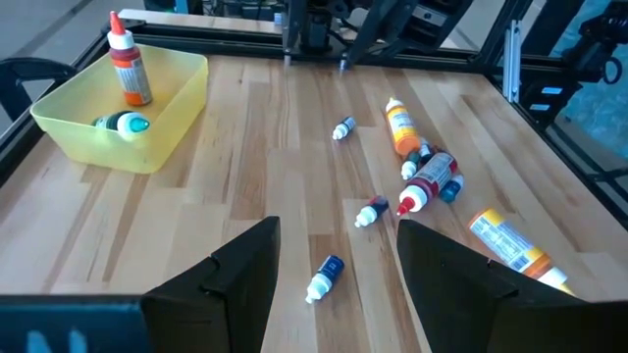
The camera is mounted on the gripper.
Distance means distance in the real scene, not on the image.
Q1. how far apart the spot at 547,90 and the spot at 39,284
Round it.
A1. 93 centimeters

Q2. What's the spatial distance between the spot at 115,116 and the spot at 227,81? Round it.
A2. 23 centimeters

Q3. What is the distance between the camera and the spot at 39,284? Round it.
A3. 27 centimeters

